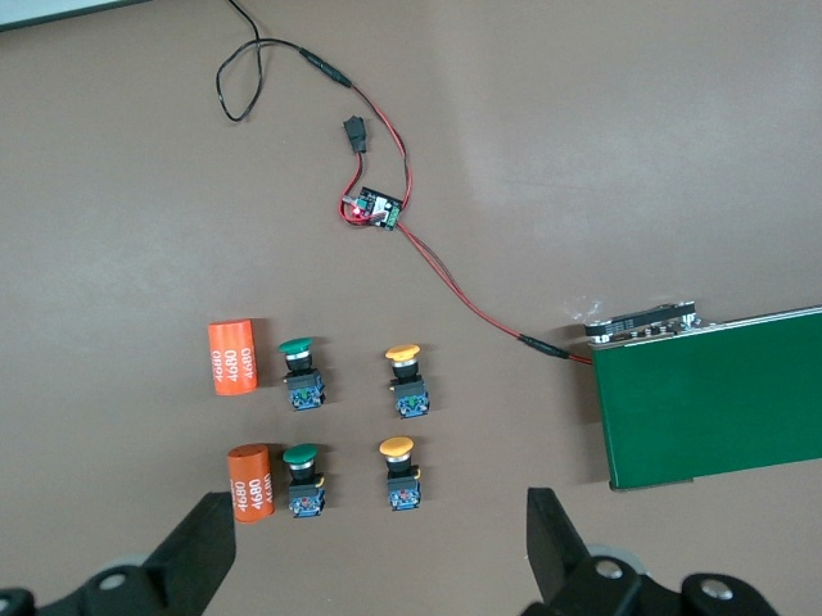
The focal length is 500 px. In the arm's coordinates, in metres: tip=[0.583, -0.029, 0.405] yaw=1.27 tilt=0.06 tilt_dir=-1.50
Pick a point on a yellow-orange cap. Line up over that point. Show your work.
Yellow-orange cap: at (401, 353)
Going straight down, the gripper lands at: (427, 327)
Gap right in the image ≈ -0.028 m
Gap up in the image ≈ -0.024 m
Image right, in the arm's axes = (cos(yaw), sin(yaw)) = (cos(1.27), sin(1.27)) = (0.296, 0.955)
Image up, in the arm's axes = (-sin(yaw), cos(yaw)) = (-0.955, 0.296)
Move = gap right × image right + gap up × image up = -0.028 × (0.296, 0.955) + (-0.024) × (-0.955, 0.296) = (0.015, -0.034) m
Target = tip + move = (0.583, -0.029) + (0.015, -0.034) = (0.598, -0.063) m
Length of the move = √(0.015² + (-0.034)²) = 0.037 m
Lined up before moving (within 0.02 m)? 0.037 ≥ 0.02, so no
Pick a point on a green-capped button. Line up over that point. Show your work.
Green-capped button: at (301, 454)
Going straight down, the gripper lands at: (427, 327)
Gap right in the image ≈ -0.148 m
Gap up in the image ≈ -0.143 m
Image right, in the arm's axes = (cos(yaw), sin(yaw)) = (cos(1.27), sin(1.27)) = (0.296, 0.955)
Image up, in the arm's axes = (-sin(yaw), cos(yaw)) = (-0.955, 0.296)
Move = gap right × image right + gap up × image up = -0.148 × (0.296, 0.955) + (-0.143) × (-0.955, 0.296) = (0.093, -0.184) m
Target = tip + move = (0.583, -0.029) + (0.093, -0.184) = (0.676, -0.213) m
Length of the move = √(0.093² + (-0.184)²) = 0.206 m
Lined up before moving (within 0.02 m)? 0.206 ≥ 0.02, so no
